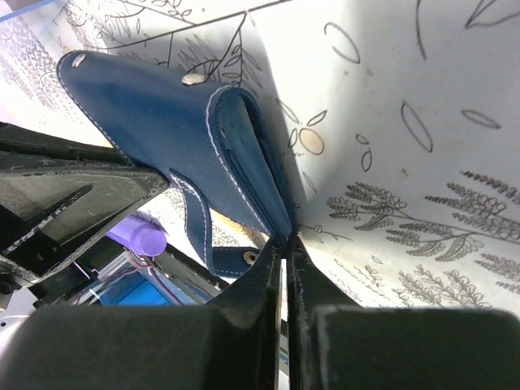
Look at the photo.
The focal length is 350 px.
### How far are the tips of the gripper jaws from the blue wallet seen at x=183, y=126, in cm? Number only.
6.5

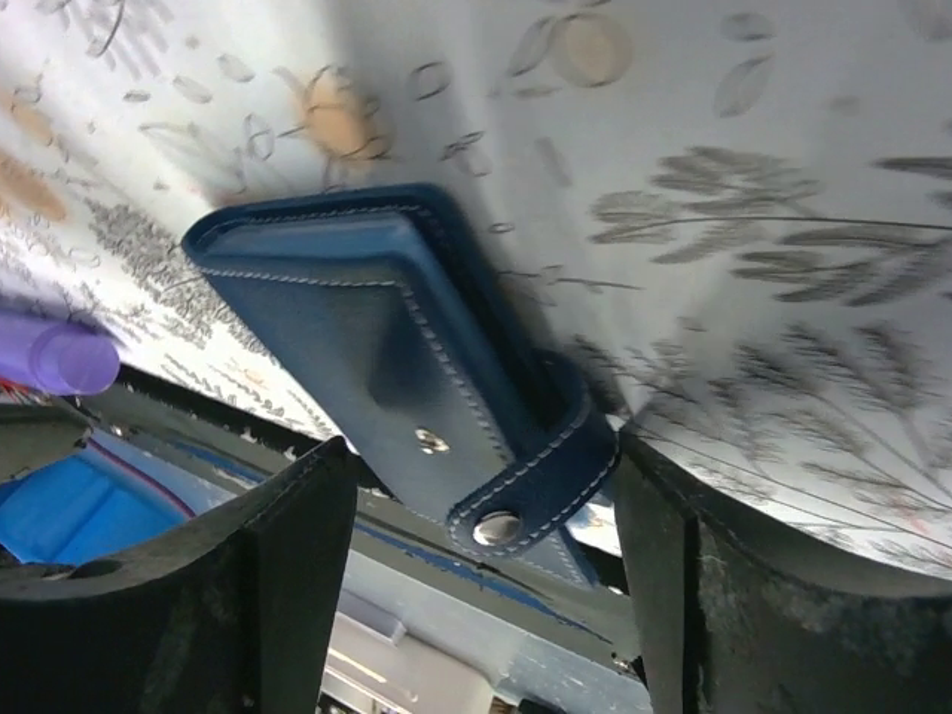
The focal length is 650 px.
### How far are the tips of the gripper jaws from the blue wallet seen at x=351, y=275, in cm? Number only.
5.4

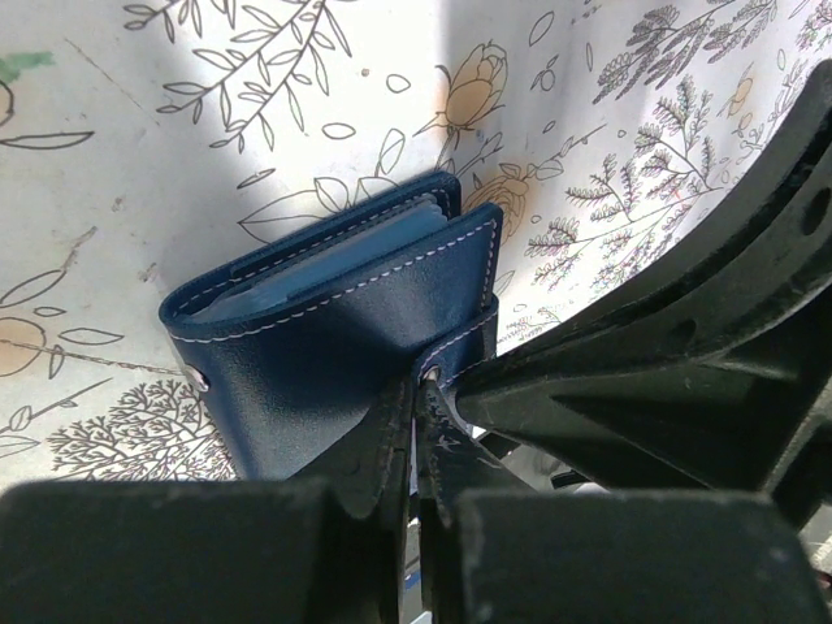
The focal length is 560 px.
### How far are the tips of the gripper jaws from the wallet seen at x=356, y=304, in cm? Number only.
3.8

